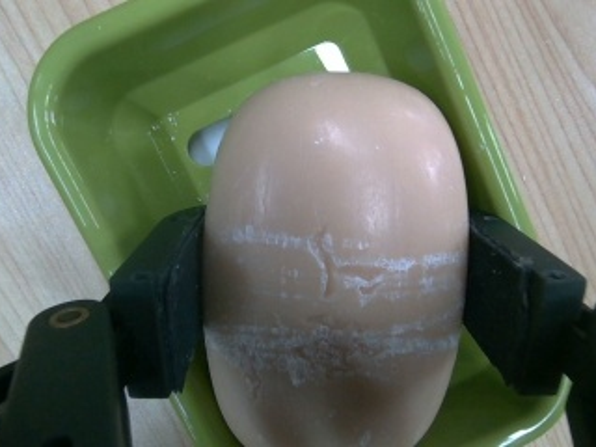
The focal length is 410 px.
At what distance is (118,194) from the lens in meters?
0.10

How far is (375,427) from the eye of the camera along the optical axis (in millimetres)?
75

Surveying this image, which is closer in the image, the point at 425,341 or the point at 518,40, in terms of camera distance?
the point at 425,341

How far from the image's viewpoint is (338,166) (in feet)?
0.23

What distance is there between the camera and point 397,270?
0.07 meters

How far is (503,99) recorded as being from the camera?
12.5 cm

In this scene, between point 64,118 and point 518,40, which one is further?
point 518,40

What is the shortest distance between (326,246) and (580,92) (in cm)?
11.1

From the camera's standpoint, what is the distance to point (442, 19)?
8.3 centimetres

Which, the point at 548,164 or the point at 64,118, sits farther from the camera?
the point at 548,164

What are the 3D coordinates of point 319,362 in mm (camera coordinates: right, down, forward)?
(4, 25, 72)

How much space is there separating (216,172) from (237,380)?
0.04 metres

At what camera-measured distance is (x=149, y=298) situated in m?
0.07

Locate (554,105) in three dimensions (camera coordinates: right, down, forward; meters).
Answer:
(0.081, -0.037, 0.125)

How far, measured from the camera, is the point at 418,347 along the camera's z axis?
0.07 m

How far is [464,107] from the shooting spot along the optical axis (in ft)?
0.27

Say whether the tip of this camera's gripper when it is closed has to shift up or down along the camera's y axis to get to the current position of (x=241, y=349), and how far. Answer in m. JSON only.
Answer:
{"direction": "down", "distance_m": 0.017}

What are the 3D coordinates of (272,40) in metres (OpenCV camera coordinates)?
(-0.006, -0.047, 0.103)

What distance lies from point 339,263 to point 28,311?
106 mm

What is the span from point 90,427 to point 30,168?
0.10m

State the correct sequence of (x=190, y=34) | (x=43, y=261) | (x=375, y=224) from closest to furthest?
(x=375, y=224) < (x=190, y=34) < (x=43, y=261)

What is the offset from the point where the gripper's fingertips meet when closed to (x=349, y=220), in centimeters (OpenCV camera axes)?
(-0.2, -0.7, -4.2)

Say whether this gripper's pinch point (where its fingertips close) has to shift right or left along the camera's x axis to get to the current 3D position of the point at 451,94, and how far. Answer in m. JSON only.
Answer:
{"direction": "right", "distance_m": 0.021}

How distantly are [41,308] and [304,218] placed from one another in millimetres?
99

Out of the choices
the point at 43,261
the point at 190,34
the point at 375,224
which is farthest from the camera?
the point at 43,261

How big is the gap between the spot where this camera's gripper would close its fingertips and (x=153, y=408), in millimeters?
77
